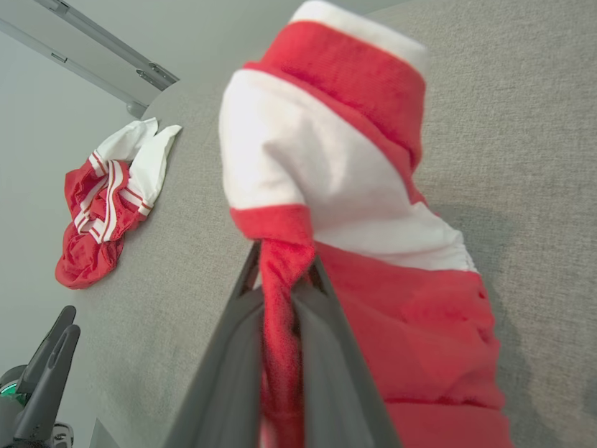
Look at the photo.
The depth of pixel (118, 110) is 0.868 m.
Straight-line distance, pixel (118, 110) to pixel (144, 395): 0.767 m.
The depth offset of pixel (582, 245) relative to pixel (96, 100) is -0.655 m.
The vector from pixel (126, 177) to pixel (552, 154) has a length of 0.455 m.
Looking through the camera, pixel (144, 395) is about 0.340 m away.
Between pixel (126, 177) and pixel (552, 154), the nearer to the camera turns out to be pixel (552, 154).
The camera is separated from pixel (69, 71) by 0.779 m.
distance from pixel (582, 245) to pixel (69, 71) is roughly 0.980 m
